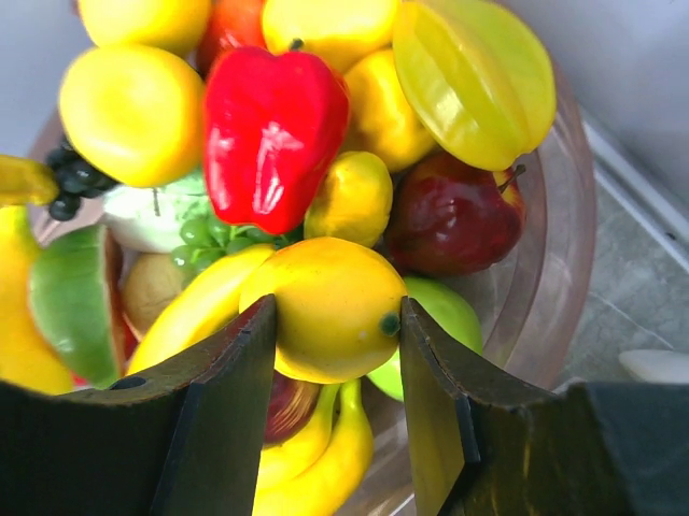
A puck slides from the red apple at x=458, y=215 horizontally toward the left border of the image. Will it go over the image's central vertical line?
Yes.
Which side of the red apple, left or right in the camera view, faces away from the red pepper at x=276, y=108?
Right.
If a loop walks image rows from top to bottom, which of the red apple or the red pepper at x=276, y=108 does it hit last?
The red apple.
